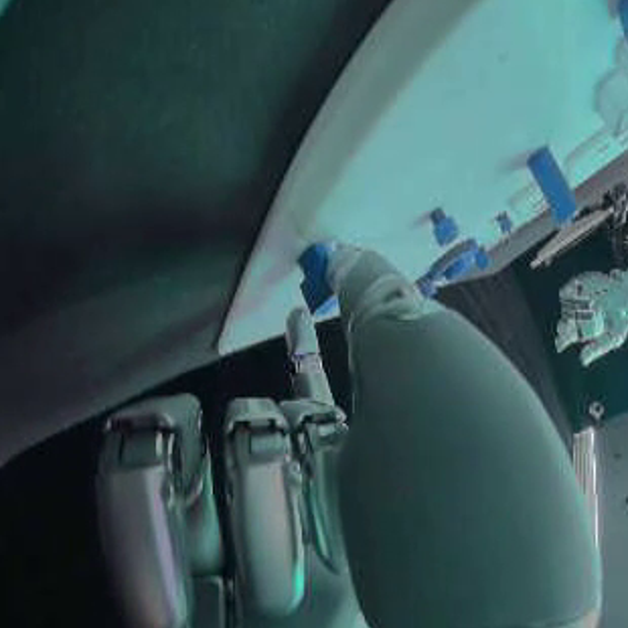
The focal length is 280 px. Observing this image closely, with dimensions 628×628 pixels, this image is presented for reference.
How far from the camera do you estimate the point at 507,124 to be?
8.4cm

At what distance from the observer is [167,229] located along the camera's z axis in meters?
0.090

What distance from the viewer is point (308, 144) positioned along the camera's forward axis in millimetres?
86

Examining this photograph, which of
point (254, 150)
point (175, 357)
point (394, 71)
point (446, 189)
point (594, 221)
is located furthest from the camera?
point (594, 221)

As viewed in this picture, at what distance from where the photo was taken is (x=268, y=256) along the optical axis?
0.124 meters

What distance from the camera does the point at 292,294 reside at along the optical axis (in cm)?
17.2

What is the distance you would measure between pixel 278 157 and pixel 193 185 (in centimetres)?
2.8

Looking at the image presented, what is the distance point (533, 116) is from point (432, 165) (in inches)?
2.09

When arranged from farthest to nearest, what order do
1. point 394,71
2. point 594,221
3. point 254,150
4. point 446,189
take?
point 594,221 → point 446,189 → point 254,150 → point 394,71

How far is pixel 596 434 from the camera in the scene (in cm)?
150.2

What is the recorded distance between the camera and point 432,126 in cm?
7.6

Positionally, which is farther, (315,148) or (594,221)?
(594,221)

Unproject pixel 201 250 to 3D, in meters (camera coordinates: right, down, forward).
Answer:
(-0.045, -0.021, 0.107)

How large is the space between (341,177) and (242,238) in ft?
0.163

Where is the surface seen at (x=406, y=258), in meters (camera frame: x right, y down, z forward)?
(0.074, -0.038, 0.214)

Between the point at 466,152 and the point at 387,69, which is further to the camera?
the point at 466,152

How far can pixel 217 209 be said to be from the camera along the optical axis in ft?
0.312

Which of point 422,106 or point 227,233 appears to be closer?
point 422,106

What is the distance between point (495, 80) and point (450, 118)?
0.71 inches

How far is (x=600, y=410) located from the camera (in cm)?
153.2

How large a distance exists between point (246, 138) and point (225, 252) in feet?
0.152

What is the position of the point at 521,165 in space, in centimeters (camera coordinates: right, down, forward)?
(11.4, -7.6, 12.1)

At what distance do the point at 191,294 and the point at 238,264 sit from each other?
2.5cm
